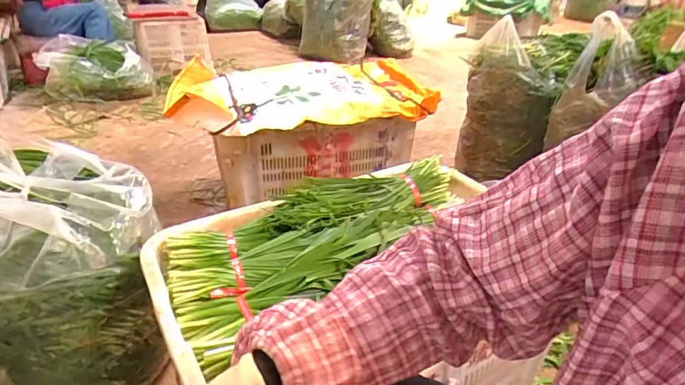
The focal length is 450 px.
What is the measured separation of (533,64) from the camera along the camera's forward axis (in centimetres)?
140.8

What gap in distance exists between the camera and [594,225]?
25.6 cm

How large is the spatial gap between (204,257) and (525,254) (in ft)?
1.940

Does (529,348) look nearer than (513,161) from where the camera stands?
Yes

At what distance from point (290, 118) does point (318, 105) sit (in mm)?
95

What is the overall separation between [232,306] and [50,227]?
34.9cm

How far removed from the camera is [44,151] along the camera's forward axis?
956 millimetres

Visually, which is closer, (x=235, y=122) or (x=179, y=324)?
(x=179, y=324)

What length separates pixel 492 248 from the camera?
31.5 cm

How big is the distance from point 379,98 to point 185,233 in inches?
29.44

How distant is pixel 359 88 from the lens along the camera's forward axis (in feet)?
4.539

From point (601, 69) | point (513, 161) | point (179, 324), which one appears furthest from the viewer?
point (513, 161)

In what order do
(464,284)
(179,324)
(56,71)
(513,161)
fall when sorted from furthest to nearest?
(56,71) → (513,161) → (179,324) → (464,284)

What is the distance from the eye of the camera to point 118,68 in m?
2.240

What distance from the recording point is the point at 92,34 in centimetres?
238.3

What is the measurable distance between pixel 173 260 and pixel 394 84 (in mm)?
1010

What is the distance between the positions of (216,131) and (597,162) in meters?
1.106

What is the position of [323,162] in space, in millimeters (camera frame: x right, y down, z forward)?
(-56, -90, 1353)

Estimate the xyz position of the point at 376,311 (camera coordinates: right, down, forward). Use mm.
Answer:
(25, 88, 335)

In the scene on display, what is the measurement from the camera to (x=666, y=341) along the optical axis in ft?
0.757

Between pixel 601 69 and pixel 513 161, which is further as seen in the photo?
pixel 513 161

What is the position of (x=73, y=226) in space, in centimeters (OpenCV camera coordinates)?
(-44.7, 5.7, 75.5)

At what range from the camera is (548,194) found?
29.0 centimetres
